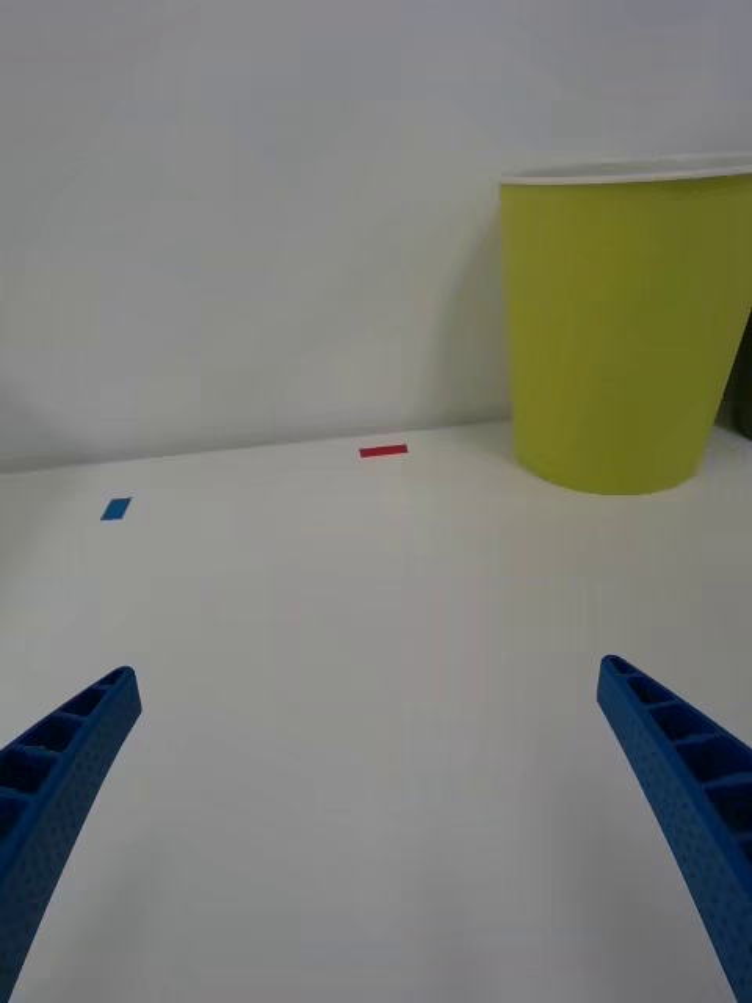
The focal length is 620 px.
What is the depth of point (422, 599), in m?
0.397
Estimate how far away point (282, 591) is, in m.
0.417
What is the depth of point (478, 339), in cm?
59.2
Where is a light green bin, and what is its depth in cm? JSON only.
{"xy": [619, 329], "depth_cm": 41.9}
